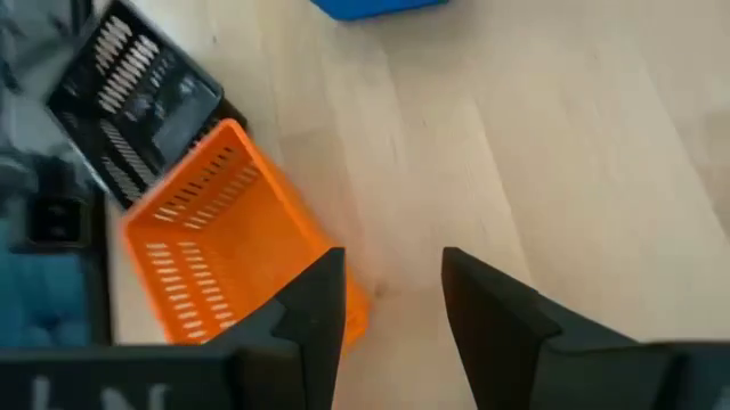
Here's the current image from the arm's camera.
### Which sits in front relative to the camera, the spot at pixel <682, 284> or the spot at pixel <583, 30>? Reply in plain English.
Measured from the camera, the closer of the spot at pixel <682, 284> and the spot at pixel <583, 30> is the spot at pixel <682, 284>.

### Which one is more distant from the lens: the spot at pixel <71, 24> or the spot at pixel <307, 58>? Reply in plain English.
Of the spot at pixel <71, 24> and the spot at pixel <307, 58>, the more distant from the viewpoint is the spot at pixel <71, 24>.

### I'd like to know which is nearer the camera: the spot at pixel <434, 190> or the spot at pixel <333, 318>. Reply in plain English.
Of the spot at pixel <434, 190> and the spot at pixel <333, 318>, the lower depth value goes to the spot at pixel <333, 318>.

